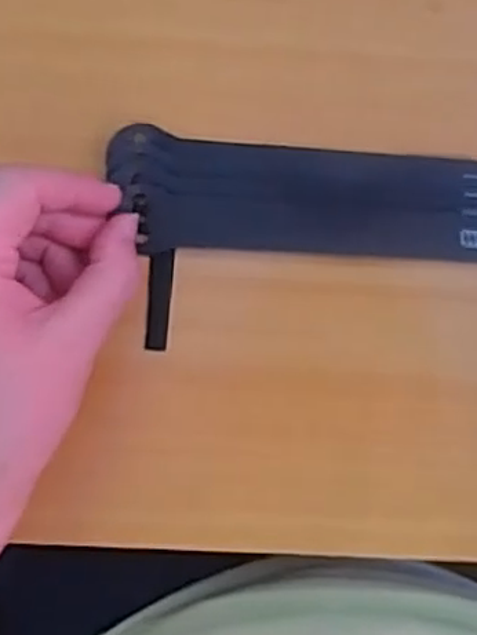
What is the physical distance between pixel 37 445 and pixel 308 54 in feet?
0.554

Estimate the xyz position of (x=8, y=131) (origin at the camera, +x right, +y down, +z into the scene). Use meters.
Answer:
(-0.086, -0.071, 0.324)

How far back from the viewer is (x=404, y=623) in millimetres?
326

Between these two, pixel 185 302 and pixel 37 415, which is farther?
pixel 185 302

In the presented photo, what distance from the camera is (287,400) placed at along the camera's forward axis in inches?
13.18

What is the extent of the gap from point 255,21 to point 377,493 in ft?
0.622

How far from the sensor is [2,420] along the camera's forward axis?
276 mm

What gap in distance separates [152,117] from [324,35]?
7.2 centimetres

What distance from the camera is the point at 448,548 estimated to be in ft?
1.070

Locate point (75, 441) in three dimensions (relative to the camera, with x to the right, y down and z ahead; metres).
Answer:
(-0.059, 0.045, 0.322)

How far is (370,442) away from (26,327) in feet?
0.459

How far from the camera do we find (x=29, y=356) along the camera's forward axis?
10.98 inches

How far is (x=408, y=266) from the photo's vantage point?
0.327 metres

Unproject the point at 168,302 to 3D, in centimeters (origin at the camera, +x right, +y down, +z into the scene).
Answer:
(-2.6, -0.6, 32.5)

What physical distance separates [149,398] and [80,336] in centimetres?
4.7

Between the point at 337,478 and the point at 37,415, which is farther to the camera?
the point at 337,478

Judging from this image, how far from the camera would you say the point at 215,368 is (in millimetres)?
332

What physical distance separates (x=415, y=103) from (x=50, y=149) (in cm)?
14.0

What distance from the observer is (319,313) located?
0.332 m

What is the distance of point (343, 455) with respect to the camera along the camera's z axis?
0.333m

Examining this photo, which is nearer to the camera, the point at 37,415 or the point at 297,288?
the point at 37,415
